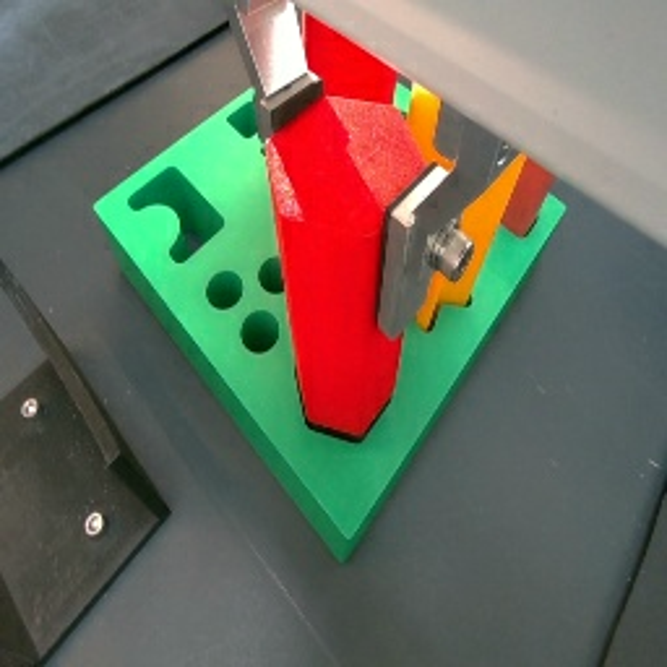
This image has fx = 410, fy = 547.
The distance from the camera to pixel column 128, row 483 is 19 cm.
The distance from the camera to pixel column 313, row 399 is 19 cm.
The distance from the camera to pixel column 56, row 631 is 21 cm.
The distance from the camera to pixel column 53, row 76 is 36 cm.
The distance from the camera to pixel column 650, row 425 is 27 cm.
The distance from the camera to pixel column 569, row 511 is 24 cm.
